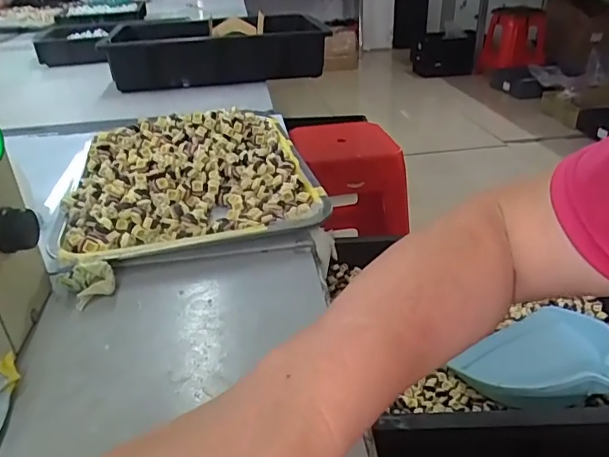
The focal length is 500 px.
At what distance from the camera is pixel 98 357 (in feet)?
1.16

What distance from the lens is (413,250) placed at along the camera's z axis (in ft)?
0.92

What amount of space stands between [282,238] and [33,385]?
22.6cm

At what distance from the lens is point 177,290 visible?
1.379ft

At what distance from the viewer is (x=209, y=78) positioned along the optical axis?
1.08 m

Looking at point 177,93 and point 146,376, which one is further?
point 177,93

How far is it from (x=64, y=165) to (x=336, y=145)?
3.277 feet

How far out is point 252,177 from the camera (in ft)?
1.77

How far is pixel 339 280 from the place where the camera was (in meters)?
0.87

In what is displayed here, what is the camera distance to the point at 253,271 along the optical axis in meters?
0.44

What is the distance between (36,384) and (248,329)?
14.5cm

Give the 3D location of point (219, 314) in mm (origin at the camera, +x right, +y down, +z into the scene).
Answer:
(-66, 66, 389)

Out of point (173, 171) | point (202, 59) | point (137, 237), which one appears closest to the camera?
point (137, 237)

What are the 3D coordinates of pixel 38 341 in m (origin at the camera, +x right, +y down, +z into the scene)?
(-0.197, 0.084, 0.372)

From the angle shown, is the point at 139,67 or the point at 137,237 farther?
the point at 139,67

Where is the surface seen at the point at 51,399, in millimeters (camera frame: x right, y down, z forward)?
(-163, 110, 324)

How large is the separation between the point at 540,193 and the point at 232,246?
26.2 centimetres

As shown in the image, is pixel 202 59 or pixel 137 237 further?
pixel 202 59

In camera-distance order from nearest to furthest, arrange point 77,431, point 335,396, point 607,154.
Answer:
point 335,396, point 607,154, point 77,431

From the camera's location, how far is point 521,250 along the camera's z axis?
0.984 feet

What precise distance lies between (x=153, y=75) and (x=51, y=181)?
471 mm

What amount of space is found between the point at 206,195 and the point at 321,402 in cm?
36.7

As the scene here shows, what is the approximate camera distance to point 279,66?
1.05 m
